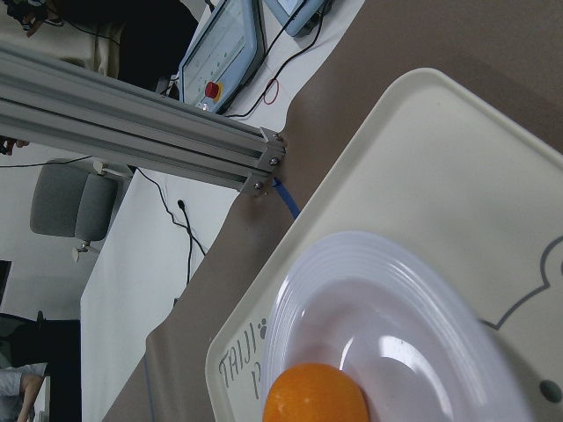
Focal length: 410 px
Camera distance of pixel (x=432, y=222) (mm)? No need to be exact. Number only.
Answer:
268
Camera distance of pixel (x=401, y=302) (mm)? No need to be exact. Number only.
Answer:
275
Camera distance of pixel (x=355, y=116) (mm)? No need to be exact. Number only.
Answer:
343
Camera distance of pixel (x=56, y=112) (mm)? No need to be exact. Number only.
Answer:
305
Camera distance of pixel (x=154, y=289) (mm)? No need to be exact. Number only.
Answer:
949
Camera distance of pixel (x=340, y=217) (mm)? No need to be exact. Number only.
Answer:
338
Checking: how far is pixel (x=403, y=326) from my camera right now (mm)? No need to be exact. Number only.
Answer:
270
